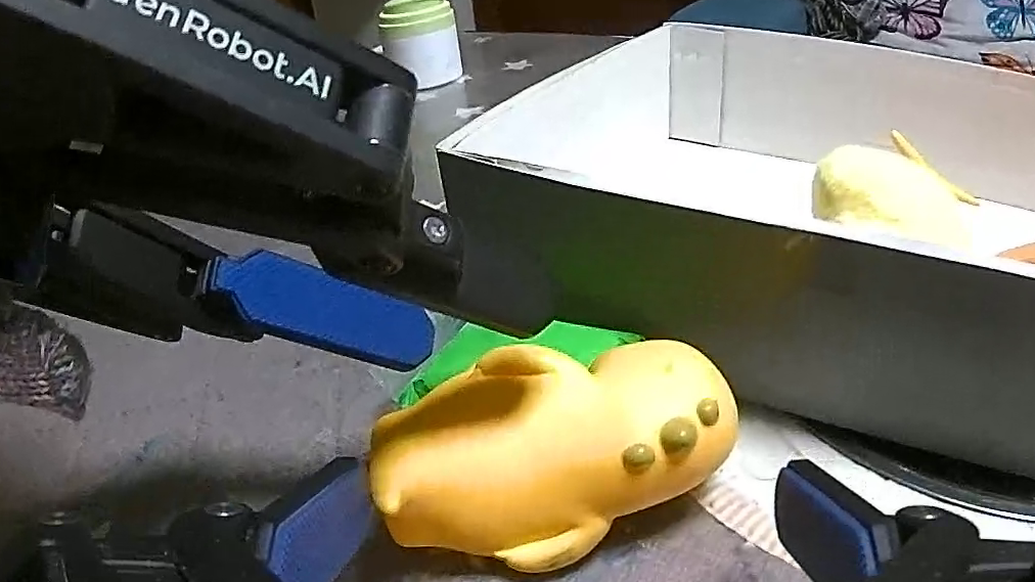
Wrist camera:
Suppose a fan blew on the yellow plush from the side that faces the centre of the picture. Which way would it get pushed, right or left?
right

Cutting the print down the middle and keeping only the right piece, would you still have most of the yellow plush?
yes

Would a camera move just long enough to touch the green lid be too short to touch the yellow plush?
no

